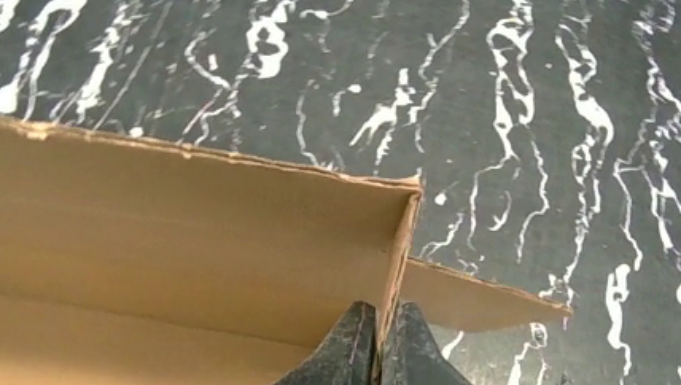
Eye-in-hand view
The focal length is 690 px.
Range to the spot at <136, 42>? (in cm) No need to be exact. Depth: 46 cm.
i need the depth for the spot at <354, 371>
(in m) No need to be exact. 0.11 m from the camera.
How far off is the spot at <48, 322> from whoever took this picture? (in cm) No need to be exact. Close to 39 cm.
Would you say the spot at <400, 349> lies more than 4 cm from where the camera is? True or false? True
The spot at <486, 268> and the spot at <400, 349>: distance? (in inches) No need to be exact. I get 12 in.
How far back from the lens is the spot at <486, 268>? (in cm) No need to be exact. Depth: 41 cm.
